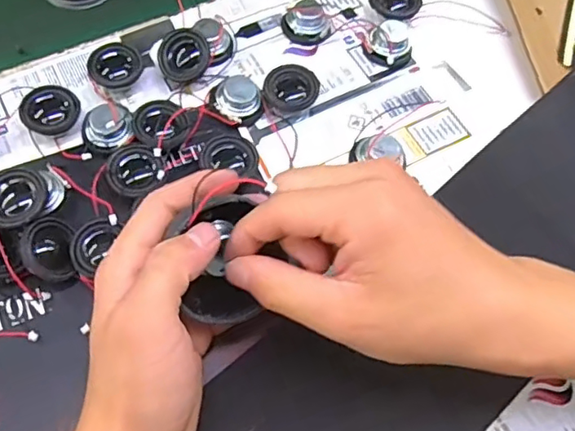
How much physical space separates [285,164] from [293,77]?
0.06m

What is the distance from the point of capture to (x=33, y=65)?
37.7cm

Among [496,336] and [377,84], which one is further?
[377,84]

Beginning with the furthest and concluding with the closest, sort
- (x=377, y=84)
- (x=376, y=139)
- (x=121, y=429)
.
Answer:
(x=377, y=84), (x=376, y=139), (x=121, y=429)

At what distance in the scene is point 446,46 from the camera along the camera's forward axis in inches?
16.53

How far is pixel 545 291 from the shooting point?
0.810 ft

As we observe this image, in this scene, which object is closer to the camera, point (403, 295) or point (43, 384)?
point (403, 295)

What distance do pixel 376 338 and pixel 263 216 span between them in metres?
0.07

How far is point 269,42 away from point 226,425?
262 millimetres

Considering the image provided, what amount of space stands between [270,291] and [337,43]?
0.23 m

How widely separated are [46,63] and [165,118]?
0.10 meters

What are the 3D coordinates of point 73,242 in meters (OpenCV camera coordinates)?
(-0.120, 0.015, 0.308)

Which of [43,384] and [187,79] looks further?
[187,79]

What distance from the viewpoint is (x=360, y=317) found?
0.23 m

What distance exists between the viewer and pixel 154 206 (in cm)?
26.5

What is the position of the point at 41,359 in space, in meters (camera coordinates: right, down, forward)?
(-0.133, 0.077, 0.295)

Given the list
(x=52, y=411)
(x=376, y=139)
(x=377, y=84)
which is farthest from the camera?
(x=377, y=84)

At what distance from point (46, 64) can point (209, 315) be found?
22.7 cm

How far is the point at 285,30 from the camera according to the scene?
407 millimetres

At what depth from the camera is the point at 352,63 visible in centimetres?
40.7

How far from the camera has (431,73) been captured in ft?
1.35

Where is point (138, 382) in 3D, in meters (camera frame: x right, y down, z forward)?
(-0.058, 0.065, 0.218)

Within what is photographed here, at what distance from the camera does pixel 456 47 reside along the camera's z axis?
421 mm
